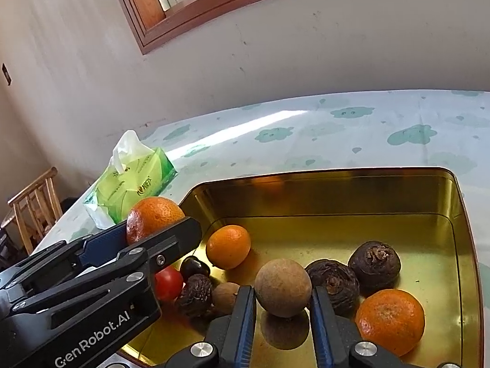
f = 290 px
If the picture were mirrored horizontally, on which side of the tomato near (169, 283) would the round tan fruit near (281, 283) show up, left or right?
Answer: left
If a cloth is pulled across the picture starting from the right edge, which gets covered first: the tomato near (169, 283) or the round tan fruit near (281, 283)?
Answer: the round tan fruit
